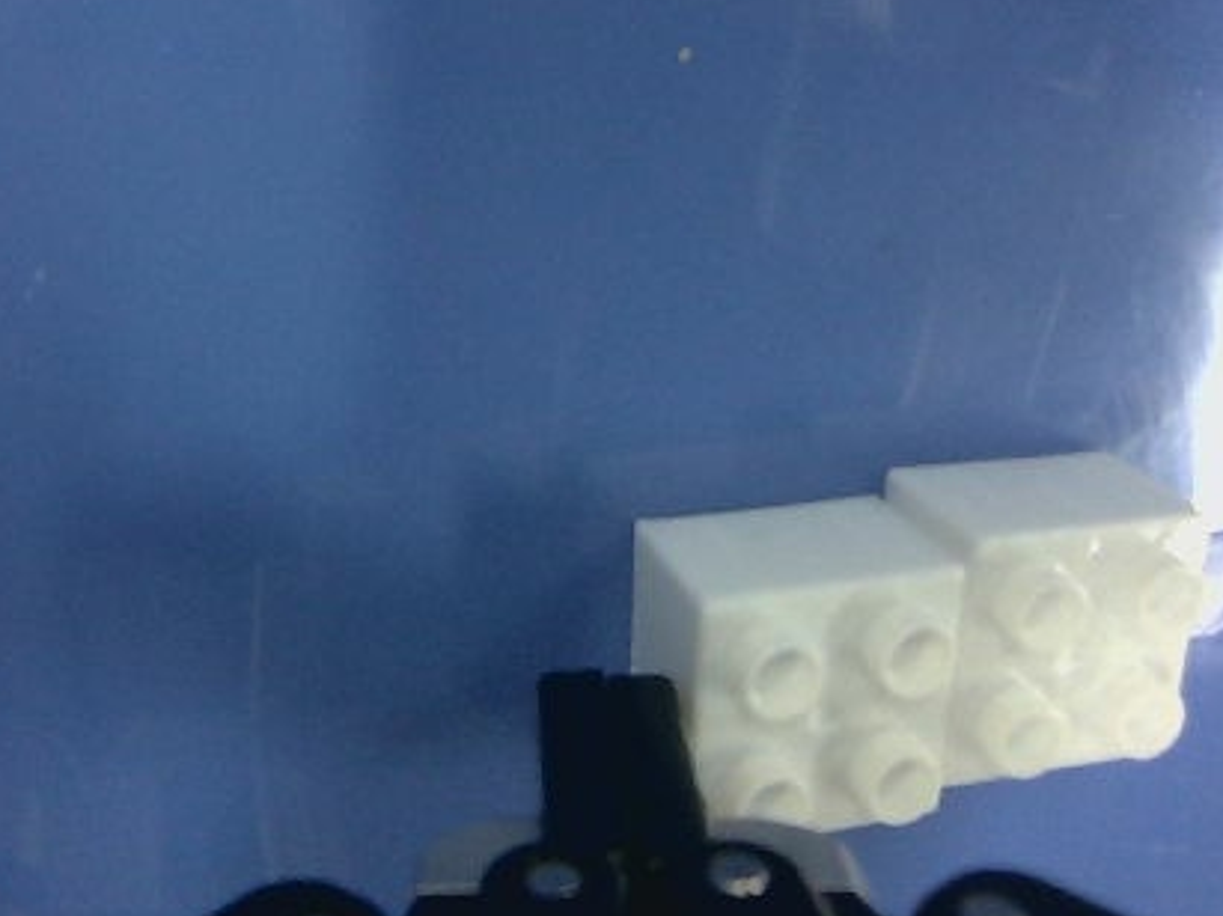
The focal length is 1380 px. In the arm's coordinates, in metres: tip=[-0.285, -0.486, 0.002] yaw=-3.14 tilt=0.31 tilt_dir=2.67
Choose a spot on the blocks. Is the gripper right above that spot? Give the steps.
Blocks: at (906, 664)
Where the gripper would land: (578, 720)
Gap right in the picture ≈ 0.031 m
Gap up in the picture ≈ 0.014 m
Picture right, in the arm's axes = (cos(yaw), sin(yaw)) = (cos(-3.14), sin(-3.14)) = (-1.000, -0.002)
Picture up, in the arm's axes = (-sin(yaw), cos(yaw)) = (0.002, -1.000)
Move = gap right × picture right + gap up × picture up = 0.031 × (-1.000, -0.002) + 0.014 × (0.002, -1.000) = (-0.031, -0.014) m
Goal = tip + move = (-0.285, -0.486) + (-0.031, -0.014) = (-0.316, -0.500) m
Length of the move = √((-0.031)² + (-0.014)²) = 0.034 m
Lined up (within 0.02 m)? 0.034 ≥ 0.02, so no
